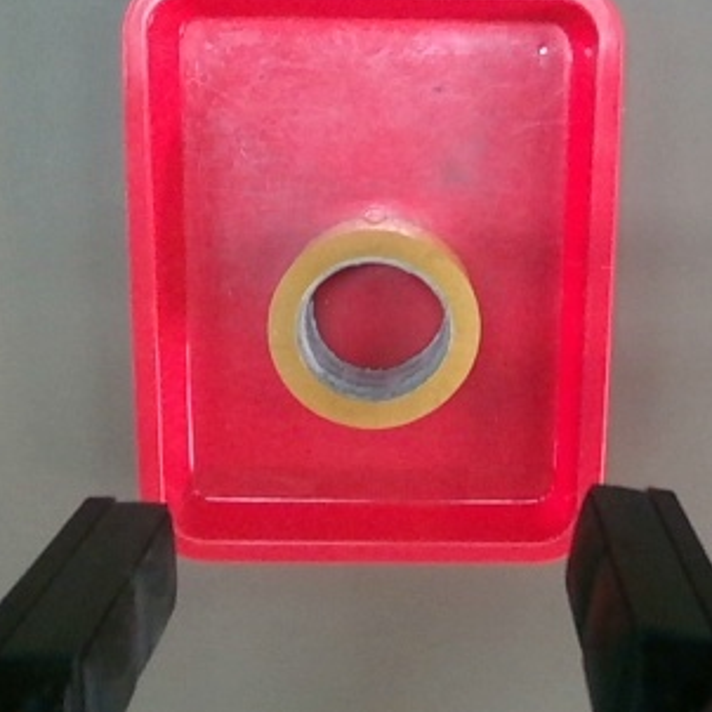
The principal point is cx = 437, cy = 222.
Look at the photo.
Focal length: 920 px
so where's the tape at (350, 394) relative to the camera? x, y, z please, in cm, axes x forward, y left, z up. (49.6, 4.7, -9.3)
